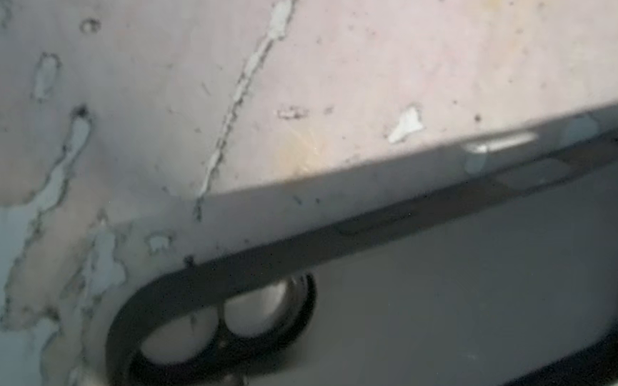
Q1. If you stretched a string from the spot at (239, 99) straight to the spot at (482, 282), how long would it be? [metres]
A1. 0.083 m

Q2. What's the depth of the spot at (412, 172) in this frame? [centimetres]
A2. 11.2 cm

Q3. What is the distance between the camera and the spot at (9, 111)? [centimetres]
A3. 6.7 cm

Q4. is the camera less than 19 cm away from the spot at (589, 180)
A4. yes

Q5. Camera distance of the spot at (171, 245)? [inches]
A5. 3.5 in

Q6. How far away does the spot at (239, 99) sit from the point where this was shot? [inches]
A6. 3.4 in

